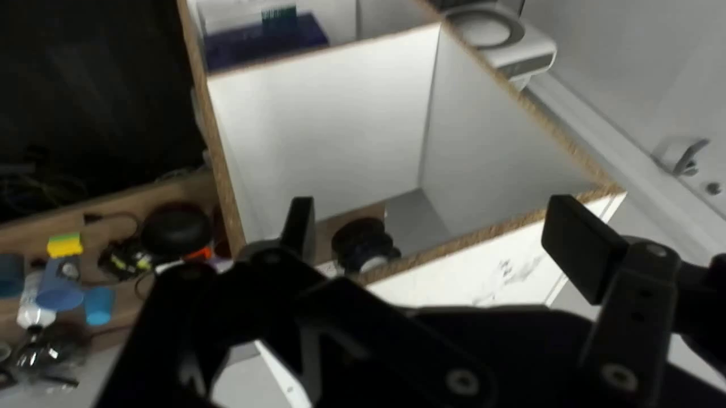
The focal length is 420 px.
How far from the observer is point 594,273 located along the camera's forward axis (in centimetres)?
13.1

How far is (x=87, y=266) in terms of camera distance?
109.3 cm

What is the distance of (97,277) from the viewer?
1128 mm

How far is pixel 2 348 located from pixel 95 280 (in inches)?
10.78

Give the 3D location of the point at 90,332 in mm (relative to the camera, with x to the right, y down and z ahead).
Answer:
(-819, 377, 1241)

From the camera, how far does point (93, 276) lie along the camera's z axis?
112.4 centimetres

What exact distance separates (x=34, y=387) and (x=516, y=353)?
4.888 feet

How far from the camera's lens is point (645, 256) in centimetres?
11.3

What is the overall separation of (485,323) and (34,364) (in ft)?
4.613

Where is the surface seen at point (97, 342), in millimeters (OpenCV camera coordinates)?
(-821, 419, 1275)

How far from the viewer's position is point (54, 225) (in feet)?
3.274

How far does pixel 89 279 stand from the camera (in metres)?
1.126

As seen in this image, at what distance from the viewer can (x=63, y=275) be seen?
39.58 inches

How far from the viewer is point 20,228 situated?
976 millimetres

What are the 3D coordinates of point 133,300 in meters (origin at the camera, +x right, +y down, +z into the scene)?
(-0.677, 0.276, 1.217)
